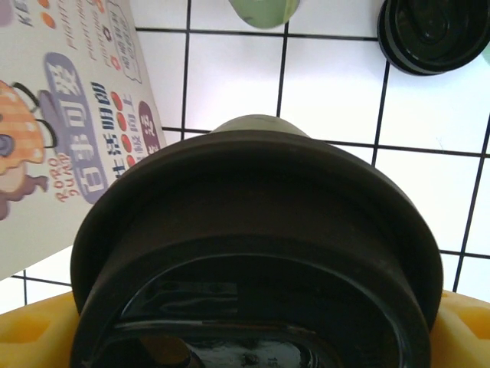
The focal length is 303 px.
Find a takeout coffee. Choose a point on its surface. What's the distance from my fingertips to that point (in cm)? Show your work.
Where the fingertips would meet: pixel (251, 298), depth ≈ 9.3 cm
Takeout coffee: pixel (252, 231), depth ≈ 5.4 cm
Forward = object depth - fingertip depth = 5.4 - 9.3 = -3.9 cm
Right of the fingertips ≈ -0.1 cm
Down from the fingertips ≈ -2.7 cm
Total distance = √(forward² + right² + down²) = √((-3.9)² + (-0.1)² + (-2.7)²) = 4.7 cm
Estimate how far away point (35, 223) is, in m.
0.148
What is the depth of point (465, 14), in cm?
25.8
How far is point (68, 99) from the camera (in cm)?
18.7
